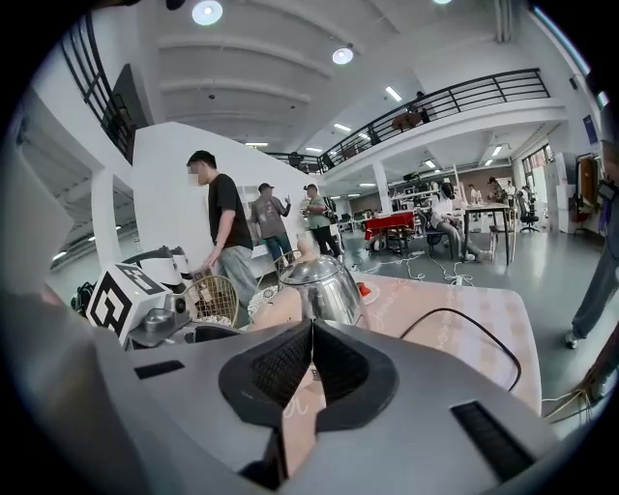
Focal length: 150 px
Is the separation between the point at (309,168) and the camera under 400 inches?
Yes
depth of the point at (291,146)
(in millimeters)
5144
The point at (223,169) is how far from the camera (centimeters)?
222.5
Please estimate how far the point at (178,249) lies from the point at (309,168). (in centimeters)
484.2
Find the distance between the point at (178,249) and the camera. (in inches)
65.7
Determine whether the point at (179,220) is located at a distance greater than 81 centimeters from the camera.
Yes
